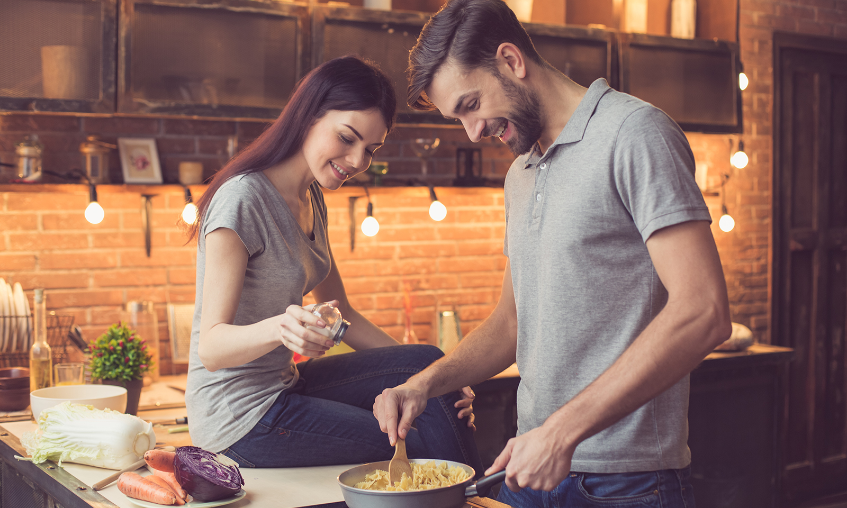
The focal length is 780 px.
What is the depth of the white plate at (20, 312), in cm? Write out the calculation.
Edge pixels: (19, 282), (22, 351)
True size ≈ 24.3 cm
Size in pixels = √((22 − 19)² + (351 − 282)²) = 69 px
Distance = focal length × true size / size in pixels = 780 × 24.3 / 69 = 274.7 cm
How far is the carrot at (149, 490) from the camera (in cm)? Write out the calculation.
Edge pixels: (120, 476), (174, 503)
True size ≈ 11.9 cm
Size in pixels = √((174 − 120)² + (503 − 476)²) = 60 px
Distance = focal length × true size / size in pixels = 780 × 11.9 / 60 = 154.7 cm
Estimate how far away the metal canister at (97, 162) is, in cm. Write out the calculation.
Edge pixels: (97, 135), (97, 184)
True size ≈ 18.4 cm
Size in pixels = 184 − 135 = 49 px
Distance = focal length × true size / size in pixels = 780 × 18.4 / 49 = 292.9 cm
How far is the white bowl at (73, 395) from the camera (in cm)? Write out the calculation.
Edge pixels: (30, 404), (127, 396)
True size ≈ 27.0 cm
Size in pixels = √((127 − 30)² + (404 − 396)²) = 97 px
Distance = focal length × true size / size in pixels = 780 × 27.0 / 97 = 217.1 cm
